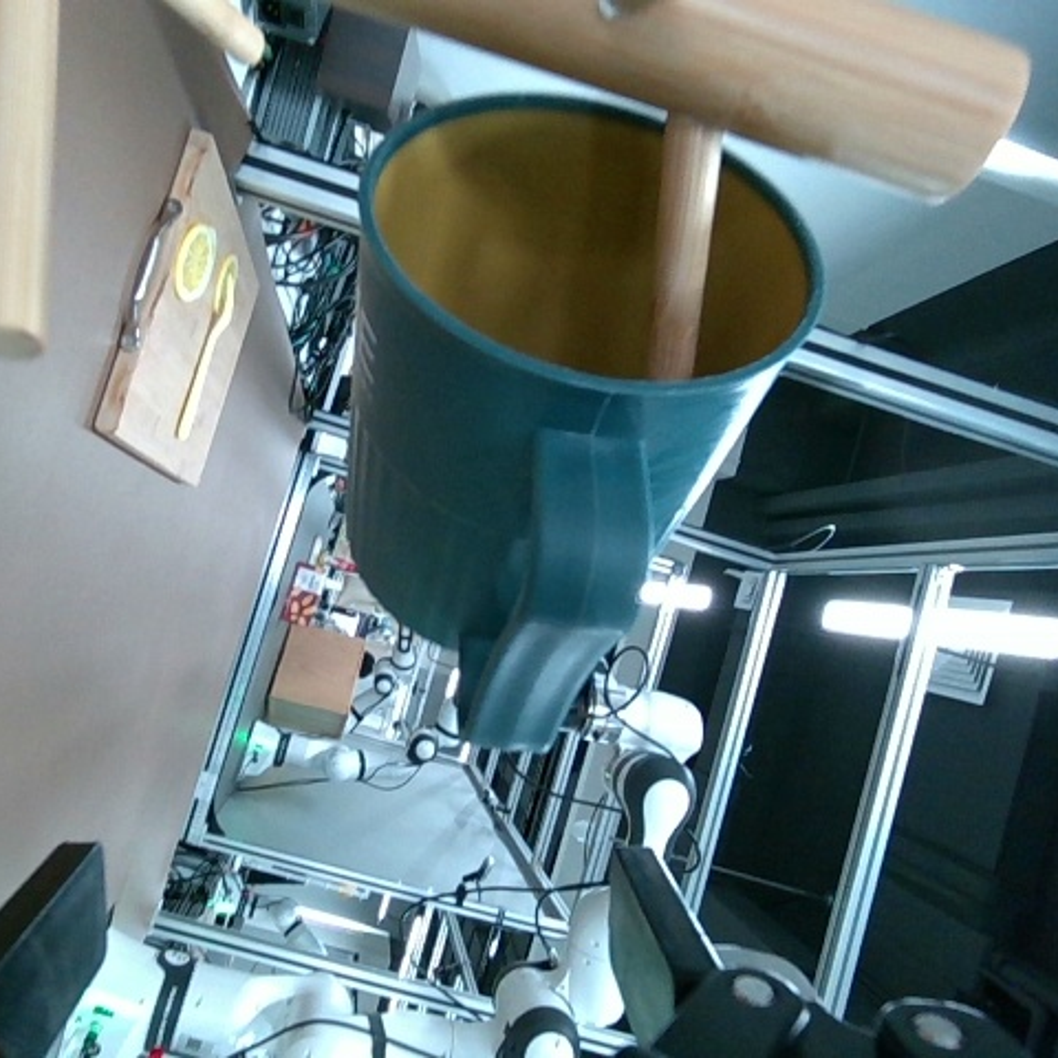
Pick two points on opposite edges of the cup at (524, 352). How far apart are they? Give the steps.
Real size: about 11.0 cm
Edges: (377, 598), (661, 126)
Size in pixels = sqrt((661 - 377)^2 + (598 - 126)^2) = 551 px
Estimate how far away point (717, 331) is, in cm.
17.2
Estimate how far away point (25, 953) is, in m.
0.12
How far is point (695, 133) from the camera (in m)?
0.14
